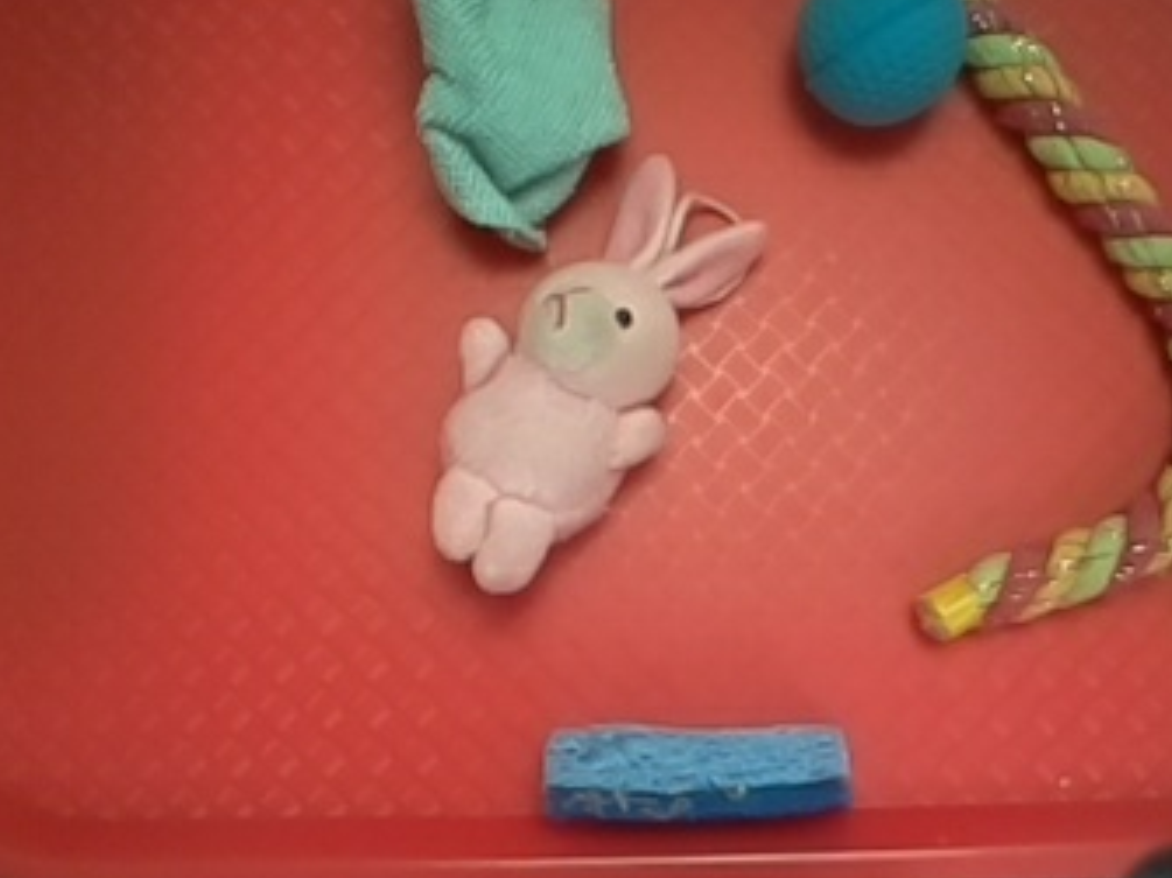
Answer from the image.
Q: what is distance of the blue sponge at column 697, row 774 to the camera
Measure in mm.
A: I'd say 260 mm.
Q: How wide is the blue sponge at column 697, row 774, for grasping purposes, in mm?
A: Looks like 21 mm.
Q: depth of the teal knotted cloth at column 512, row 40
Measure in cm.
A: That's 25.3 cm.
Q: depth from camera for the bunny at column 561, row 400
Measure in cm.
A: The bunny at column 561, row 400 sits about 25.4 cm away.
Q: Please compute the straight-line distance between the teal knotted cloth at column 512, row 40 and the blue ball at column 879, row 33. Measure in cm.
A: That's roughly 8.4 cm.
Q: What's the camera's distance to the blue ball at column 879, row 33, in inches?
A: Looks like 10.3 in.
